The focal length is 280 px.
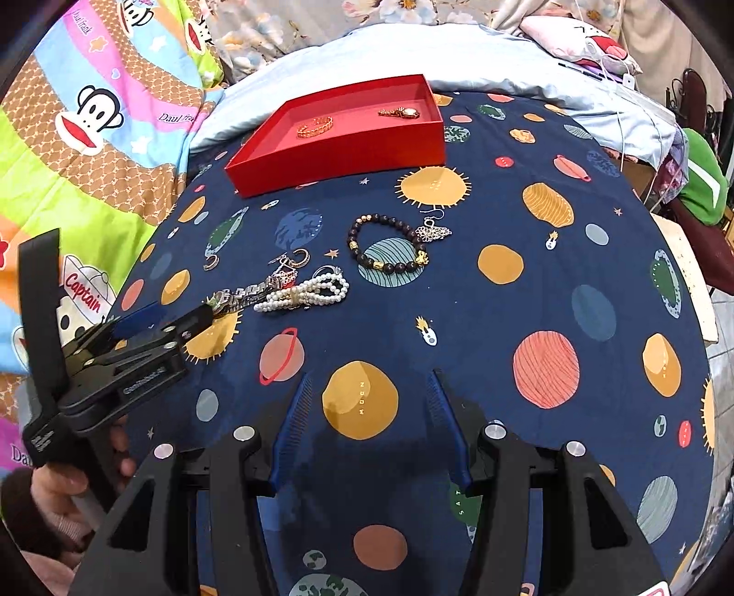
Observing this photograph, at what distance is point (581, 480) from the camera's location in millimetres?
49

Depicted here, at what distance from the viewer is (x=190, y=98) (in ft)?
1.704

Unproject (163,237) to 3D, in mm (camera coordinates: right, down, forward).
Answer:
(-304, -106, 332)

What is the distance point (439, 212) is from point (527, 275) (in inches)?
3.58

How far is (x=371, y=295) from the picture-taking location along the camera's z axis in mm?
198

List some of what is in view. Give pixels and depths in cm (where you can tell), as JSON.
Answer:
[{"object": "gold bracelet", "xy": [314, 127]}, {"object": "cartoon-print blanket", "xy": [92, 129]}, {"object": "silver watch", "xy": [239, 294], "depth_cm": 22.1}, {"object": "dark bead bracelet", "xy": [390, 245]}, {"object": "pearl bracelet", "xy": [303, 294]}, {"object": "gold watch", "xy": [400, 111], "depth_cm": 33.3}]

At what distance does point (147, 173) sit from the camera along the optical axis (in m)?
0.421

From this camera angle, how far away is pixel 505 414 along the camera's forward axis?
0.138m

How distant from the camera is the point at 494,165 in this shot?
244mm

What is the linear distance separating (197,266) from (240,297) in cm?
10.2

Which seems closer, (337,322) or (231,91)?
(337,322)

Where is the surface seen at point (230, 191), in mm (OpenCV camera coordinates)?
(-190, -162, 336)

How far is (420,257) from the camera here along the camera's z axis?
0.653ft

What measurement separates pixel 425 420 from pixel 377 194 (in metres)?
0.201

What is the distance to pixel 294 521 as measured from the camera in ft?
0.428

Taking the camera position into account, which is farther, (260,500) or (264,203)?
(264,203)

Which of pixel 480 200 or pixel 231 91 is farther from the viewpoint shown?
pixel 231 91

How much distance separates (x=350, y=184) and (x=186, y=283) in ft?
0.662
